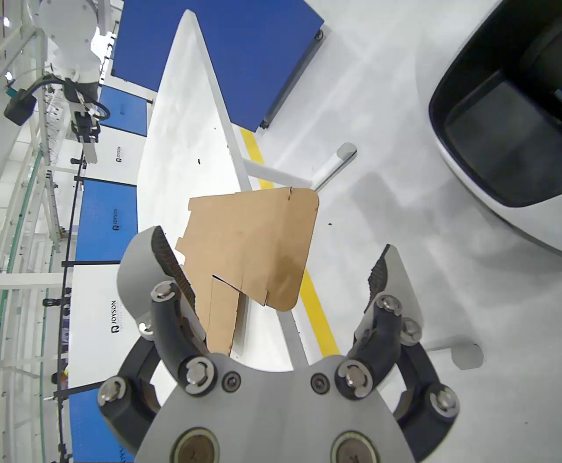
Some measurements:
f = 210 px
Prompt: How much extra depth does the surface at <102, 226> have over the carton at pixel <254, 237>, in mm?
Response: Relative to the carton at pixel <254, 237>, the surface at <102, 226> is further back by 2643 mm.

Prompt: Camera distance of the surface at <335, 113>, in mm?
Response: Measured from the camera, the surface at <335, 113> is 933 mm away.

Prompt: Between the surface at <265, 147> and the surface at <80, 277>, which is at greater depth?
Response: Comparing how far the surface at <265, 147> and the surface at <80, 277> are from the camera, the farther is the surface at <80, 277>.

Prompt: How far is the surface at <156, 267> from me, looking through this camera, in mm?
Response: From the lens, the surface at <156, 267> is about 87 mm away.

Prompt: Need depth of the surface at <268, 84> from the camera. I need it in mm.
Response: Looking through the camera, the surface at <268, 84> is about 1052 mm away.

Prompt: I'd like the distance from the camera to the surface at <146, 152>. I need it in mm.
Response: From where the picture was taken, the surface at <146, 152> is about 648 mm away.

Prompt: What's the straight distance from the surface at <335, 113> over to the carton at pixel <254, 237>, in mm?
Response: The distance from the surface at <335, 113> to the carton at pixel <254, 237> is 999 mm.

